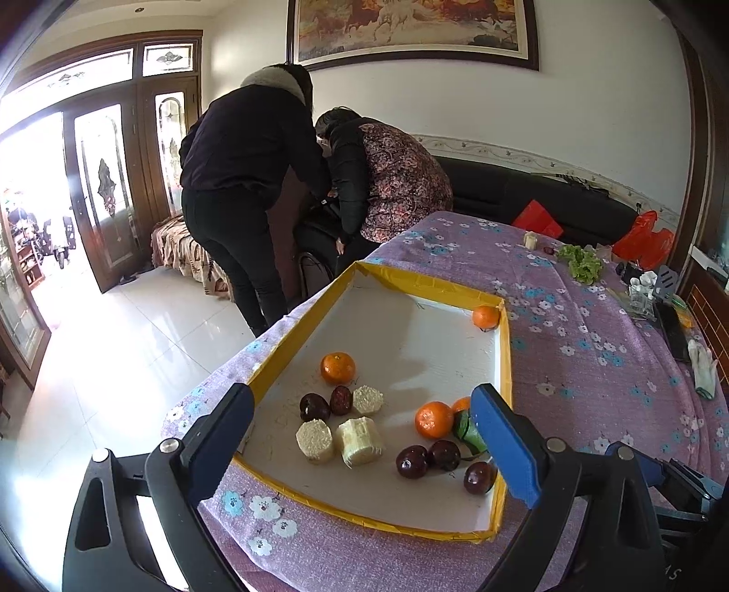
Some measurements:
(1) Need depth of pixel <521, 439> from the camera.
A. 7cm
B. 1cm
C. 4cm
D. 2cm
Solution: A
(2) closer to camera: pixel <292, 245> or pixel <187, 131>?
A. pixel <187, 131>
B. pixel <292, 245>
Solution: B
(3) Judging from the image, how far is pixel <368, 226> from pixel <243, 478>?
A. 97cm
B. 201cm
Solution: A
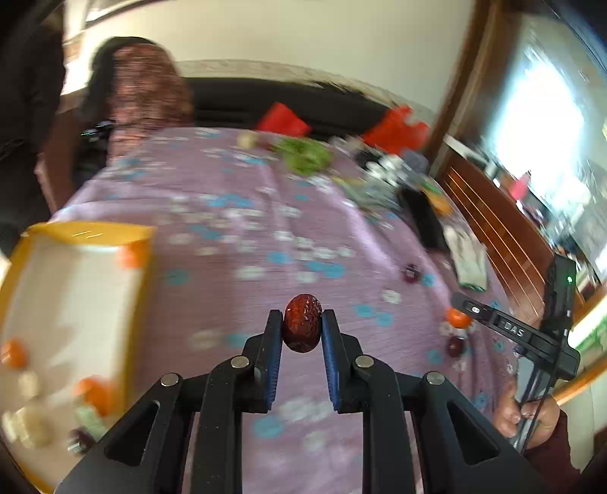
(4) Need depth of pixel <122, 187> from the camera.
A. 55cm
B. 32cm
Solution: B
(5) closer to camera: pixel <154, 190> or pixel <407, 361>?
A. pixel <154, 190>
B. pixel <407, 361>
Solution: B
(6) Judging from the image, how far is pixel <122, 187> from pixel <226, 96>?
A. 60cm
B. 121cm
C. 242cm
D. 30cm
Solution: B
